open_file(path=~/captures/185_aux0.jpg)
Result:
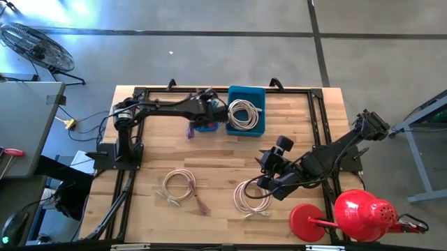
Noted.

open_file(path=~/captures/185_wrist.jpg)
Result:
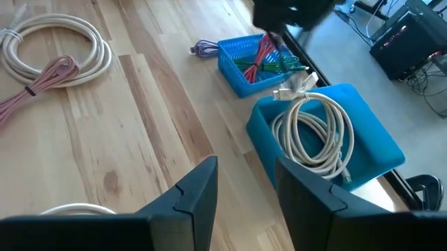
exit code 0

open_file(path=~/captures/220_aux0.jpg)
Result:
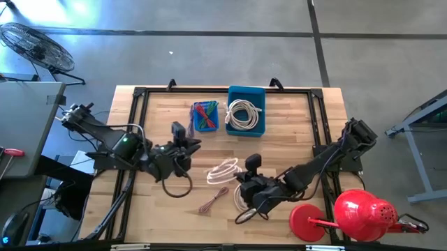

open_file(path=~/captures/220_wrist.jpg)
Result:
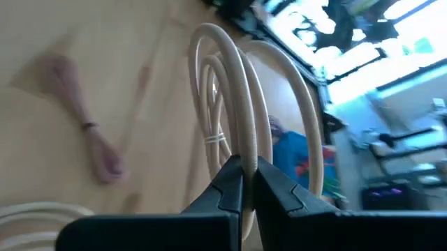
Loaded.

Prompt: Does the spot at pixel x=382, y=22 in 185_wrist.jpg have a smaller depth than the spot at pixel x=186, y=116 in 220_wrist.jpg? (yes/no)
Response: no

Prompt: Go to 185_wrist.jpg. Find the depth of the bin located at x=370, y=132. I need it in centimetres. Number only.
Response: 44.7

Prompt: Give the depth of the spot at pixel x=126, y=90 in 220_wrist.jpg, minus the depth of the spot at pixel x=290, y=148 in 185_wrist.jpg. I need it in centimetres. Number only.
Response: -6.4

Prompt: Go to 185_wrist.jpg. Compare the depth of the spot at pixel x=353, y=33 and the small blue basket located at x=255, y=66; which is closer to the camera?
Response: small blue basket located at x=255, y=66

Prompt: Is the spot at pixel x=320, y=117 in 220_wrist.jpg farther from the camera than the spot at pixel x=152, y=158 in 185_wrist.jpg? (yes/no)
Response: yes

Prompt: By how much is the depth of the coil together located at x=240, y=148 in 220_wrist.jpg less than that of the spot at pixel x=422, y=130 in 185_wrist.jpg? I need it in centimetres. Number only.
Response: 199.5

